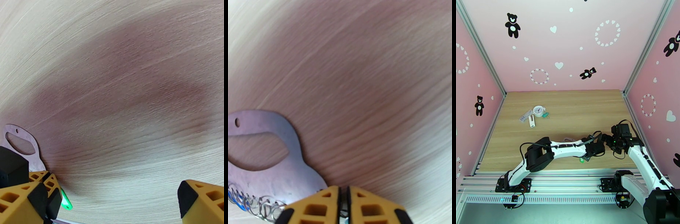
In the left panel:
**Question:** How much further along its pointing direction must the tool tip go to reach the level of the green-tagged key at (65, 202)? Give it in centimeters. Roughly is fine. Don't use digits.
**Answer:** seven centimetres

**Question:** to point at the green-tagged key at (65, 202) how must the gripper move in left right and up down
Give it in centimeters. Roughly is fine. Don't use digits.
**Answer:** left: eight centimetres / down: fourteen centimetres

